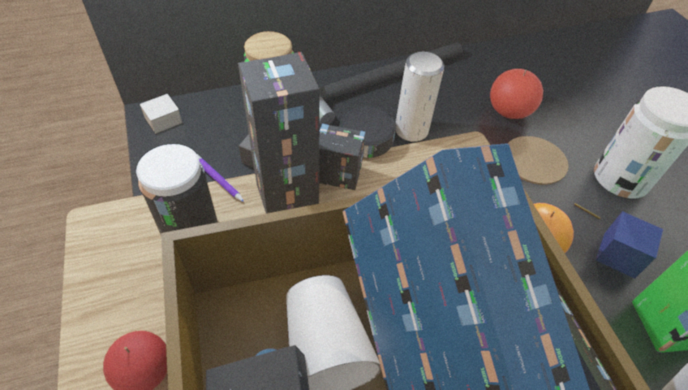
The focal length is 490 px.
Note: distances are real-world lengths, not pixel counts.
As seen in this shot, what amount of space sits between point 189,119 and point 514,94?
512 mm

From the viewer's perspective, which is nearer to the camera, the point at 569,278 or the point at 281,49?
the point at 569,278

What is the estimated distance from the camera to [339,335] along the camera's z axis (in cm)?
47.9

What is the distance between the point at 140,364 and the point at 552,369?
379mm

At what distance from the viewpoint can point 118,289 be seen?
59.7 cm

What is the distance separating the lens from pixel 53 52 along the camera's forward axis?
2.090 meters

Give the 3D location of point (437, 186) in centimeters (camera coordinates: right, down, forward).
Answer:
(6.6, -0.6, 34.6)

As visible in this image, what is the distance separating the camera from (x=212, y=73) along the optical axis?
881 mm

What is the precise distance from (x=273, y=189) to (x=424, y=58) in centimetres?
28.2

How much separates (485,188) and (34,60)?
7.434 ft

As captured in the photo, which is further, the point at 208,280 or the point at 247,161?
the point at 247,161

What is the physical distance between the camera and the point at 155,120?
0.747m

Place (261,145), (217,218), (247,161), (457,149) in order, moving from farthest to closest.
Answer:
(247,161), (217,218), (261,145), (457,149)

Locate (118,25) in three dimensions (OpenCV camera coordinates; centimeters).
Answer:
(-34.7, -26.1, 76.1)

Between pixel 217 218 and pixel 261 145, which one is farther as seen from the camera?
pixel 217 218

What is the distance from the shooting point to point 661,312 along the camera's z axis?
22.30 inches

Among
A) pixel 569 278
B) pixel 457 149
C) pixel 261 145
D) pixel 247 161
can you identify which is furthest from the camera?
pixel 247 161

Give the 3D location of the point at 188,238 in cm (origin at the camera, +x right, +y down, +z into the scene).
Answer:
(-16.0, 4.5, 50.8)

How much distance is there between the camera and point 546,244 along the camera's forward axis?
523mm

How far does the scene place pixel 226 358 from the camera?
54.8 centimetres

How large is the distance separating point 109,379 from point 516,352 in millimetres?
392

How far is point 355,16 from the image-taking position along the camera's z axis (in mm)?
888

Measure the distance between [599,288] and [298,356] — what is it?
406 millimetres
